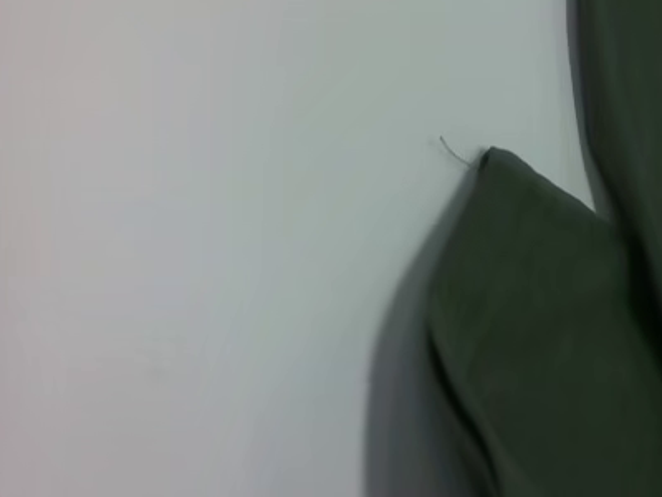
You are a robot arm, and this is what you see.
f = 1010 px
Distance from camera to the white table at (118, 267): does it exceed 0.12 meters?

Yes.

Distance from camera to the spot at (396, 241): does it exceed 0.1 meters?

Yes.

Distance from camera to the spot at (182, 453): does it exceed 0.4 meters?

No.

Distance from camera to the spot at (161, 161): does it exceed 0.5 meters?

No.

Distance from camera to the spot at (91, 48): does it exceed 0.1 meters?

Yes.

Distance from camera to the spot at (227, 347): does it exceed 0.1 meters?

Yes.

